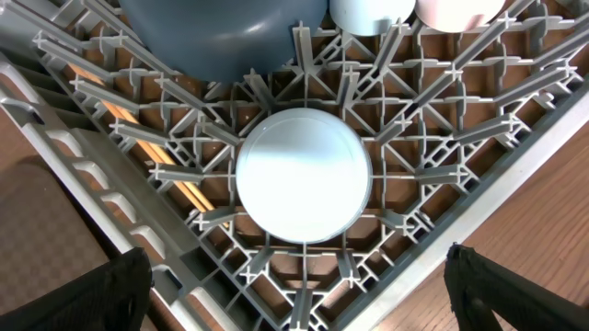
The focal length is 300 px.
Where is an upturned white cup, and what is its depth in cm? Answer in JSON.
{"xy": [304, 175], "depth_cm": 21.9}
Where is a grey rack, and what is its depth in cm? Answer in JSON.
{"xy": [92, 165], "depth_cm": 26.6}
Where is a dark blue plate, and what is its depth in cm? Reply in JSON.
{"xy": [221, 37], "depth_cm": 22.9}
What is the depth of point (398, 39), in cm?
23.5
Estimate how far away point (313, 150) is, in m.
0.22
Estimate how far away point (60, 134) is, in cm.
26.6
